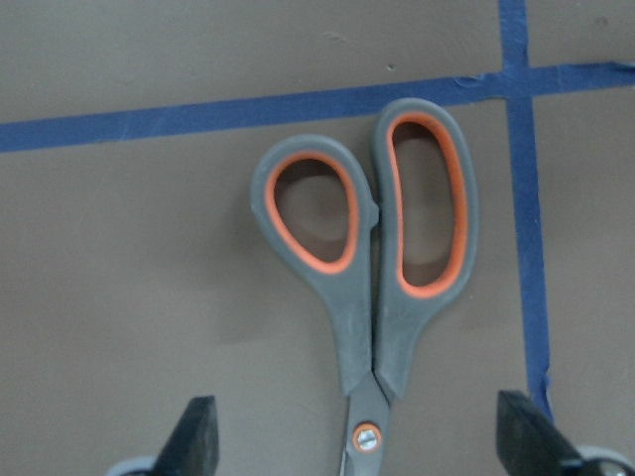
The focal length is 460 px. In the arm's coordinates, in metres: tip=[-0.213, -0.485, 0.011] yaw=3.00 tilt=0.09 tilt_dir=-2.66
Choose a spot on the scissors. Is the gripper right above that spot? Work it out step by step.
Scissors: pixel (375, 339)
Going straight down, the gripper lands at: (350, 394)
Offset right in the picture ≈ 0.009 m
Offset up in the picture ≈ 0.021 m
Picture right, in the arm's axes = (cos(yaw), sin(yaw)) = (cos(3.00), sin(3.00)) = (-0.990, 0.141)
Picture up, in the arm's axes = (-sin(yaw), cos(yaw)) = (-0.141, -0.990)
Move = offset right × picture right + offset up × picture up = 0.009 × (-0.990, 0.141) + 0.021 × (-0.141, -0.990) = (-0.012, -0.020) m
Target = tip + move = (-0.213, -0.485) + (-0.012, -0.020) = (-0.225, -0.505) m
Distance to move = √((-0.012)² + (-0.020)²) = 0.023 m
Lined up (within 0.02 m)? 0.023 ≥ 0.02, so no
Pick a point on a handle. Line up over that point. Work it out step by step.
Handle: pixel (407, 304)
Going straight down, the gripper lands at: (350, 394)
Offset right in the picture ≈ 0.021 m
Offset up in the picture ≈ 0.033 m
Picture right, in the arm's axes = (cos(yaw), sin(yaw)) = (cos(3.00), sin(3.00)) = (-0.990, 0.141)
Picture up, in the arm's axes = (-sin(yaw), cos(yaw)) = (-0.141, -0.990)
Move = offset right × picture right + offset up × picture up = 0.021 × (-0.990, 0.141) + 0.033 × (-0.141, -0.990) = (-0.025, -0.030) m
Target = tip + move = (-0.213, -0.485) + (-0.025, -0.030) = (-0.238, -0.515) m
Distance to move = √((-0.025)² + (-0.030)²) = 0.039 m
Already lined up (within 0.02 m)? 0.039 ≥ 0.02, so no
